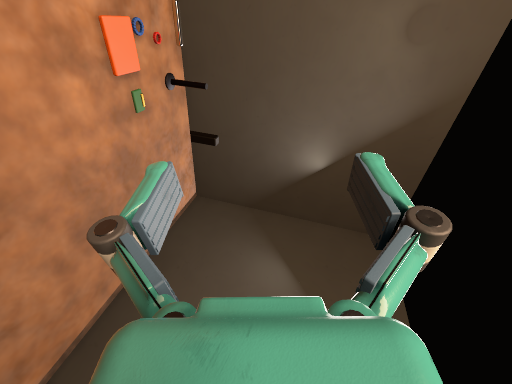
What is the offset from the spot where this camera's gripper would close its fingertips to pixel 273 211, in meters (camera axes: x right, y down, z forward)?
(0.223, 0.262, 2.985)

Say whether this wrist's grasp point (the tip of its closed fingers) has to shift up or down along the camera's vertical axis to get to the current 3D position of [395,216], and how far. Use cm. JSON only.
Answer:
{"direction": "down", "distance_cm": 1.9}

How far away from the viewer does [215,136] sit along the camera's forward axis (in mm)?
1528

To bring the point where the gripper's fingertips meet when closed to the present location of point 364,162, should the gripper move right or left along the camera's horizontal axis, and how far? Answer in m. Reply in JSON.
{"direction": "right", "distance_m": 0.049}

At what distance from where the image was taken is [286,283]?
2313mm

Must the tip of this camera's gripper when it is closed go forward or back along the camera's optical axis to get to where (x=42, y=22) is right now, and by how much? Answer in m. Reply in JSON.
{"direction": "forward", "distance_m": 0.305}

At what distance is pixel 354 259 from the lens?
259.8cm

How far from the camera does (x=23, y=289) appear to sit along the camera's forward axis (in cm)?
50.5

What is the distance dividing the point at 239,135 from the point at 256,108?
361 mm

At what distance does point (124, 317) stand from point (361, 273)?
7.265ft

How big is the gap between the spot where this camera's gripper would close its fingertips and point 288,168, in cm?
261.1

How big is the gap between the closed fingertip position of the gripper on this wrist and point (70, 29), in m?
0.61

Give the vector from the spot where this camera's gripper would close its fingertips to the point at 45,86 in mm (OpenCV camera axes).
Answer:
(-412, -195, 331)

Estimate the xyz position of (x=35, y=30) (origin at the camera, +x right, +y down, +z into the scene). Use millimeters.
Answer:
(-396, -290, 433)

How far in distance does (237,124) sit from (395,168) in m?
1.67

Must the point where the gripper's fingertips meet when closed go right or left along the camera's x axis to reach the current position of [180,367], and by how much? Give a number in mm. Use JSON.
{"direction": "left", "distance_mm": 19}

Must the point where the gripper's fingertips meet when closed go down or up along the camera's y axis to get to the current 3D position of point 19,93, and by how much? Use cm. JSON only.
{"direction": "up", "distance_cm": 16.5}

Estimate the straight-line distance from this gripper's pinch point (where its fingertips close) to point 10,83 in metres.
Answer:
0.54

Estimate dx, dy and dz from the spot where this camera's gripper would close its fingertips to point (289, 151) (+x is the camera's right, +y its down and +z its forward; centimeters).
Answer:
(35.6, -42.5, 245.4)

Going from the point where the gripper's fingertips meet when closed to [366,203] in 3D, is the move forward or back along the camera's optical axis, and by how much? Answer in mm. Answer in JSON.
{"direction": "back", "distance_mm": 22}
